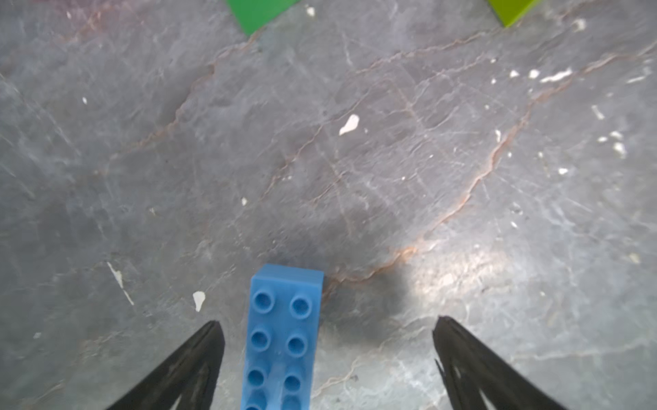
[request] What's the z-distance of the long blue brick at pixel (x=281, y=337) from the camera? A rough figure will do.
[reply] About 4 in.
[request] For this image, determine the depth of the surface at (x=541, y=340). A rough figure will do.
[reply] About 5 in.
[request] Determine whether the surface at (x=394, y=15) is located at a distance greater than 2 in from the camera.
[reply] Yes.
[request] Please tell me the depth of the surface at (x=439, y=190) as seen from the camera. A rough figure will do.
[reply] About 4 in.
